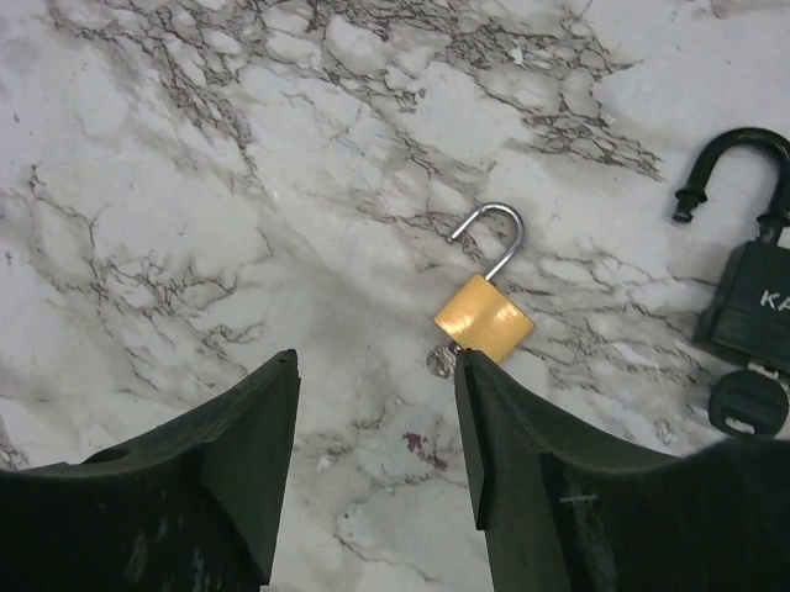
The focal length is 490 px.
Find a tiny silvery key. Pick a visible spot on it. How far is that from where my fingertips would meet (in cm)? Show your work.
Where the fingertips would meet: pixel (379, 363), depth ≈ 14.9 cm
Tiny silvery key: pixel (442, 361), depth ≈ 23.4 cm
Forward = object depth - fingertip depth = 23.4 - 14.9 = 8.5 cm
Right of the fingertips ≈ 2.7 cm
Down from the fingertips ≈ 1.1 cm
Straight-line distance = √(forward² + right² + down²) = √(8.5² + 2.7² + 1.1²) = 9.0 cm
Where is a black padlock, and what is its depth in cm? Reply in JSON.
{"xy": [756, 290], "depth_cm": 19.4}
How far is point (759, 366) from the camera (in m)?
0.199
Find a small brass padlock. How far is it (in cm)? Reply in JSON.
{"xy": [485, 318], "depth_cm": 22.2}
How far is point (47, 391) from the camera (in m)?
0.269
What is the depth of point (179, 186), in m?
0.263
